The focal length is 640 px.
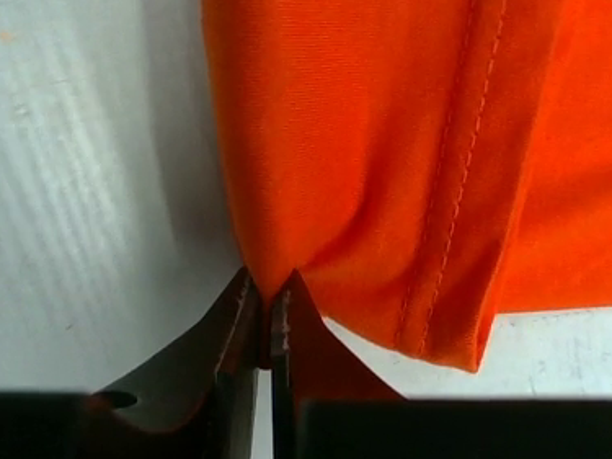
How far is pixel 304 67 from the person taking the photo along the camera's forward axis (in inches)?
5.44

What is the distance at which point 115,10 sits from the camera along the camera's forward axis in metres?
0.136

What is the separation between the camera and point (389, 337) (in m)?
0.165

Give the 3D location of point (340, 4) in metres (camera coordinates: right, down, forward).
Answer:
(0.007, -0.049, 0.138)

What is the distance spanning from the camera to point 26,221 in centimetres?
14.5

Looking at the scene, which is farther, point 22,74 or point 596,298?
point 596,298

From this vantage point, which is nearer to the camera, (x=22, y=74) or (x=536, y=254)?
(x=22, y=74)

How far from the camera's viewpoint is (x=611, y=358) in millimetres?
179

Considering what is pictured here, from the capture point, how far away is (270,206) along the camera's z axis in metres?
0.145

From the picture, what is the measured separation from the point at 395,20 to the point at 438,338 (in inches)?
3.12

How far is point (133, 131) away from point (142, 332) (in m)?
0.049

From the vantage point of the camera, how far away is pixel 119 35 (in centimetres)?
13.7

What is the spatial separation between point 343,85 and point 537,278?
0.071 m

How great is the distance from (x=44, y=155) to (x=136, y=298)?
3.9cm

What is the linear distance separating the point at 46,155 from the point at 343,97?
68mm

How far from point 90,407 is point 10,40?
12.2cm

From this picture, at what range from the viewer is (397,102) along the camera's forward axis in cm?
15.1

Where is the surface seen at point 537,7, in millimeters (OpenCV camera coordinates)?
(53, -51, 146)

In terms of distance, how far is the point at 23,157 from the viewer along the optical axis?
141mm

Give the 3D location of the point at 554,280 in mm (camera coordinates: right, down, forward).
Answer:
(64, 13, 167)
